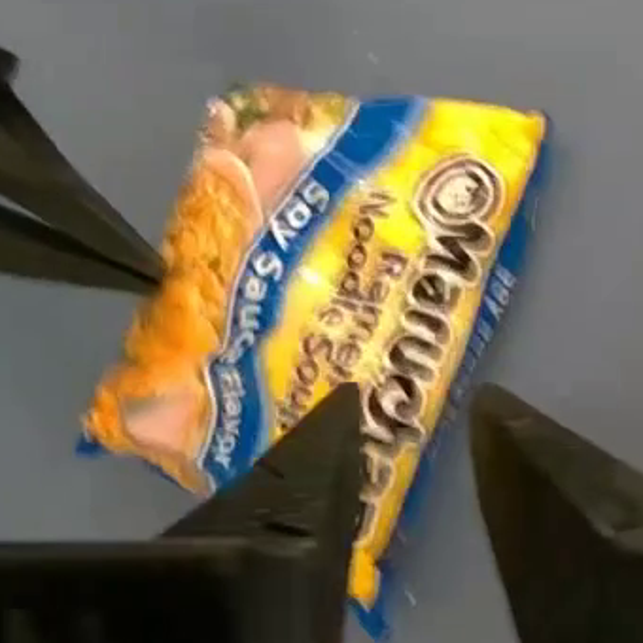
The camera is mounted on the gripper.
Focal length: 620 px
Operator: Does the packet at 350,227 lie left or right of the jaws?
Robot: Left, that's it.
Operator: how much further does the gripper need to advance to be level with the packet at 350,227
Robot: About 59 millimeters.
